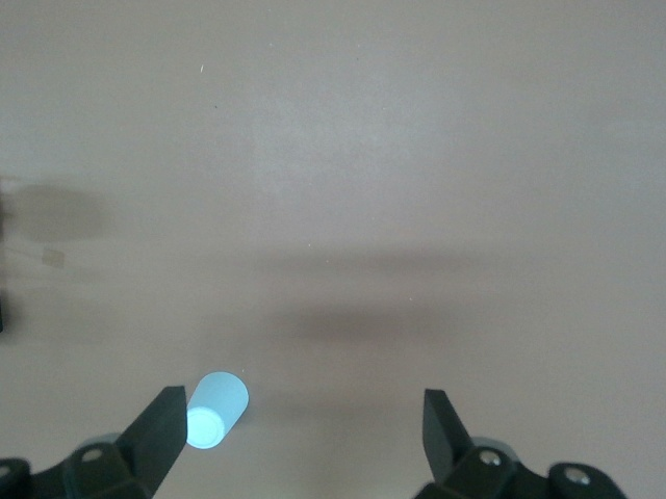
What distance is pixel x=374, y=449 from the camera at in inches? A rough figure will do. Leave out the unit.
23
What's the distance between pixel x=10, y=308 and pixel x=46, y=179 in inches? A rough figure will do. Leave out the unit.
8
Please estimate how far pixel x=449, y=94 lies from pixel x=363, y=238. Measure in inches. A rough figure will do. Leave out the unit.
8
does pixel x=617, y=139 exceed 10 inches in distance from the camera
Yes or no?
Yes
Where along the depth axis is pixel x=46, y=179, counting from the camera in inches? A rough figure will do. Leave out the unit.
21
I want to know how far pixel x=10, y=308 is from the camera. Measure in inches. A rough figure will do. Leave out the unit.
22
